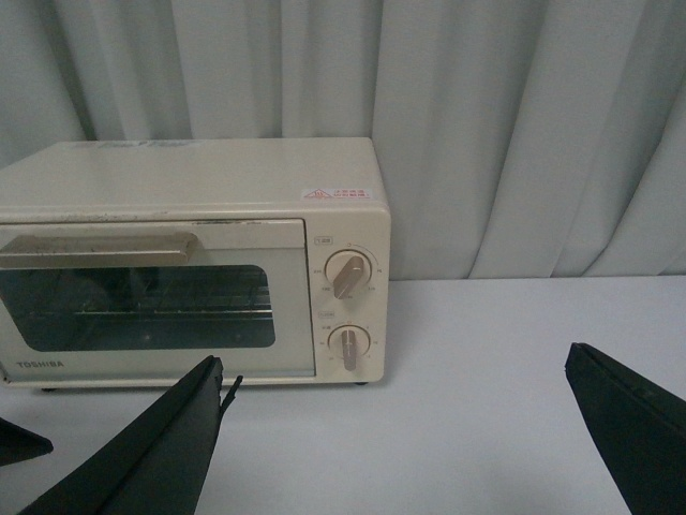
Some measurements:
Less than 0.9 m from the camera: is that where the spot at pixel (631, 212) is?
Yep
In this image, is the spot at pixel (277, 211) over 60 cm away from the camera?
Nope
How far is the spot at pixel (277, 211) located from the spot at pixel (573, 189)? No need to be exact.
37 cm
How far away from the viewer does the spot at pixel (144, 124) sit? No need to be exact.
47 cm
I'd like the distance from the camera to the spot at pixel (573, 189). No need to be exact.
50 cm
